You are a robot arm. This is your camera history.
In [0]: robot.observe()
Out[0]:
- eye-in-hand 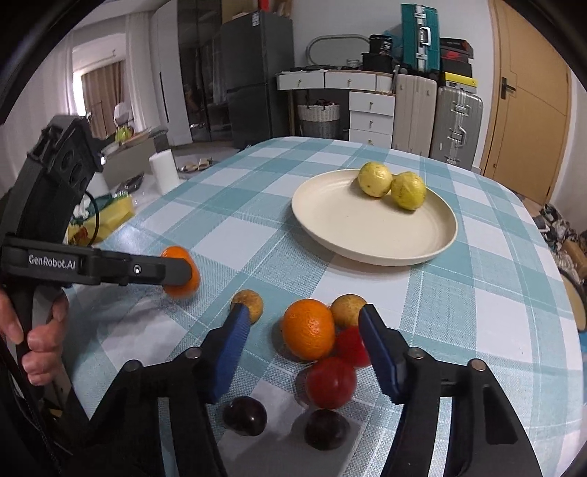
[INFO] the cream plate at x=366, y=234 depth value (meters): 0.238
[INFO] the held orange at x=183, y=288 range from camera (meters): 0.144
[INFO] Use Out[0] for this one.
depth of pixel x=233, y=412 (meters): 0.099
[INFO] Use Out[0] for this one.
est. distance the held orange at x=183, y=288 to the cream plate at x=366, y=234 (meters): 0.186
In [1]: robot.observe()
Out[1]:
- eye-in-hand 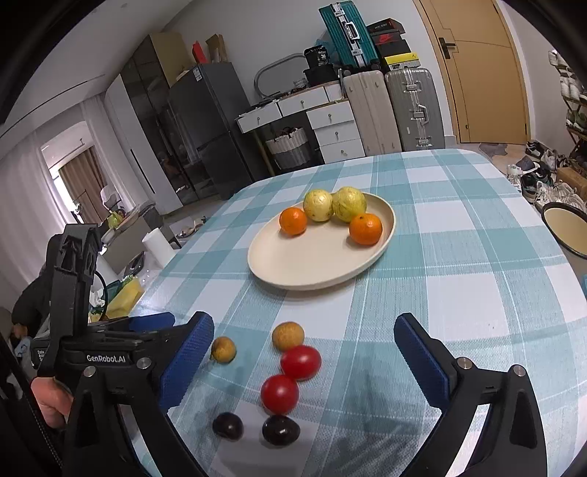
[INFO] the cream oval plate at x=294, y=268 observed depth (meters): 0.280
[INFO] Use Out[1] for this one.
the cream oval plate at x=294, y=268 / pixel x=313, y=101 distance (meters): 1.620
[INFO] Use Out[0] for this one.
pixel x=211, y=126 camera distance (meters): 2.176
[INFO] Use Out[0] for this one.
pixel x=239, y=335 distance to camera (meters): 0.102
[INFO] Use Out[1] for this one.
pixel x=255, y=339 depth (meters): 0.216
